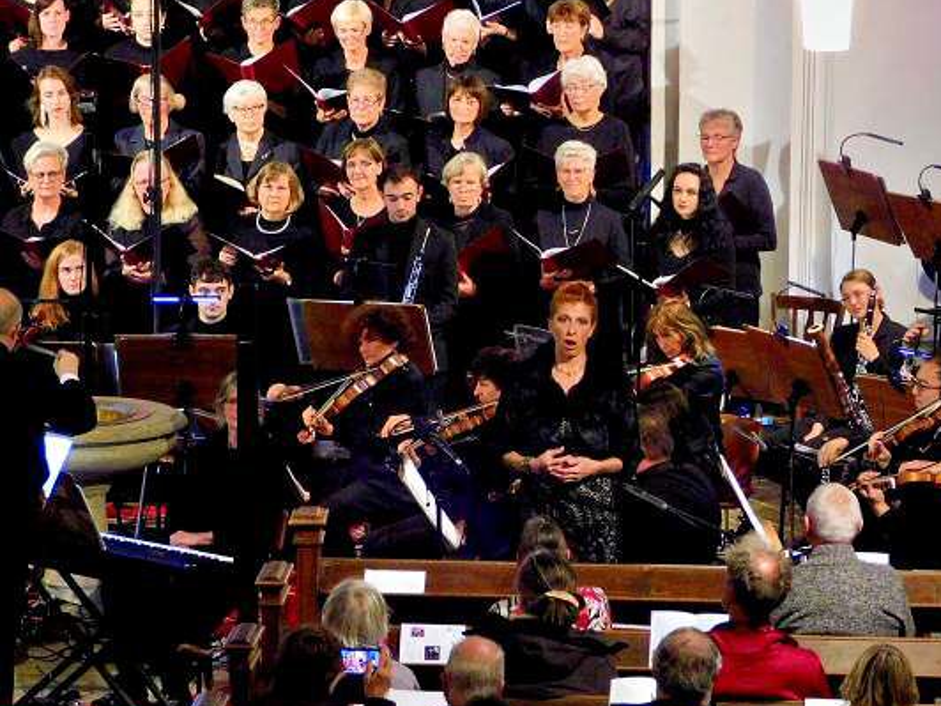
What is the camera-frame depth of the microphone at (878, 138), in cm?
1968.3
